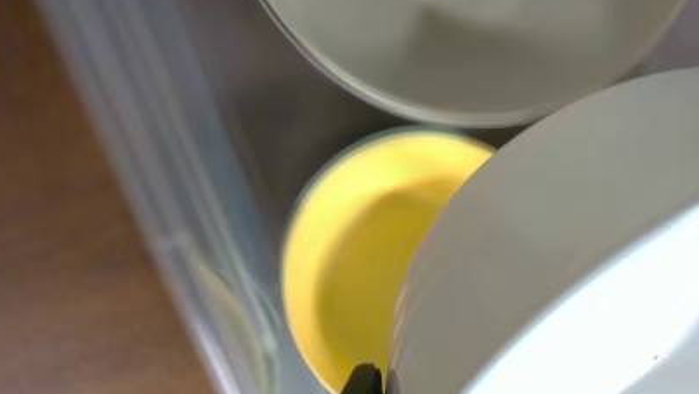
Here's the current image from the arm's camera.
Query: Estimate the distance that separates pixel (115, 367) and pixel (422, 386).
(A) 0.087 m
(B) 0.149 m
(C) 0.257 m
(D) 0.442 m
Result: C
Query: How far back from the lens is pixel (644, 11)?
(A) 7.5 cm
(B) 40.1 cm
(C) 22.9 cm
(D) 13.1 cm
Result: C
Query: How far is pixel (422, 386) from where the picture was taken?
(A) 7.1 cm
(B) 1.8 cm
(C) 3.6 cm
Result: A
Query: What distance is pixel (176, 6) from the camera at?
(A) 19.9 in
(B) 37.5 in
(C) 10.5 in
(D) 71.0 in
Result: C
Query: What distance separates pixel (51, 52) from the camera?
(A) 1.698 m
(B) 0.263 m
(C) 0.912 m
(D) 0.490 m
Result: B
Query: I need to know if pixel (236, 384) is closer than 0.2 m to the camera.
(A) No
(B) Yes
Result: A
